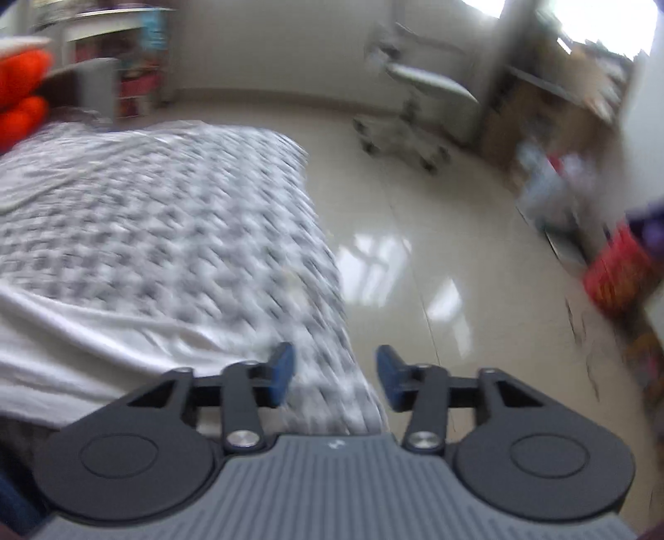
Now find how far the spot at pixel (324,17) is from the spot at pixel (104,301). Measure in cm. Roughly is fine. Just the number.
213
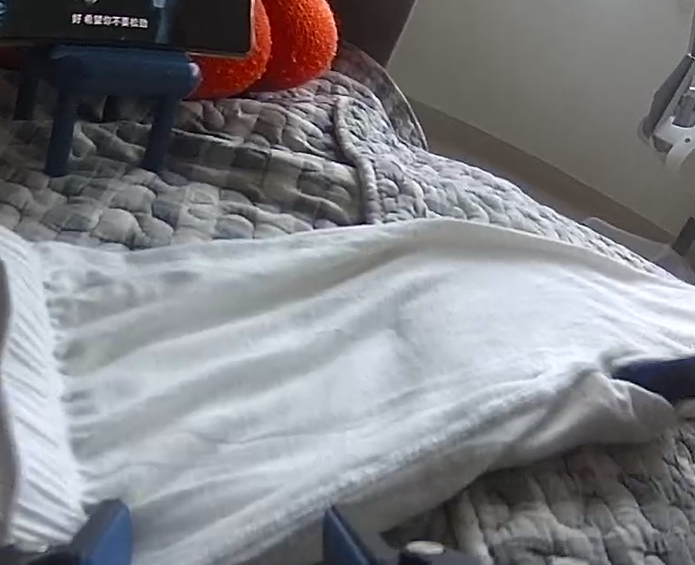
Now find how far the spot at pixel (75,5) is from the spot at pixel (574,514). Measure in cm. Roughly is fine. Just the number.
28
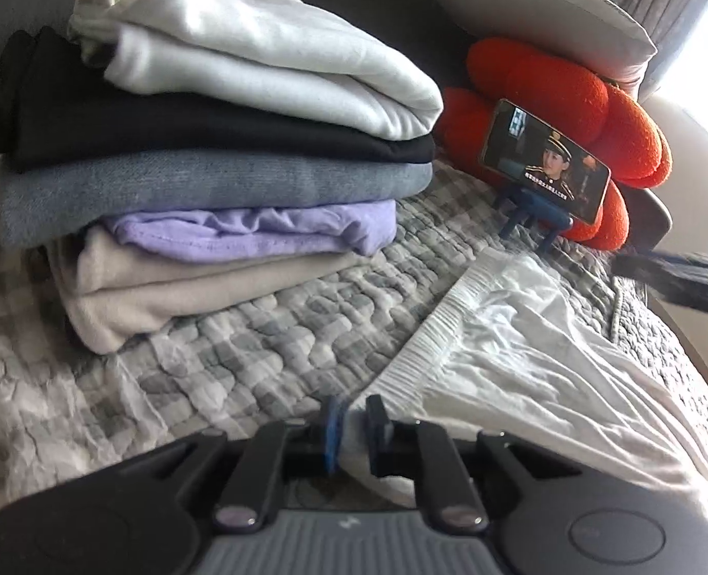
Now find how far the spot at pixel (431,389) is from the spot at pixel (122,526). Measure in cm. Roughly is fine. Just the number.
16
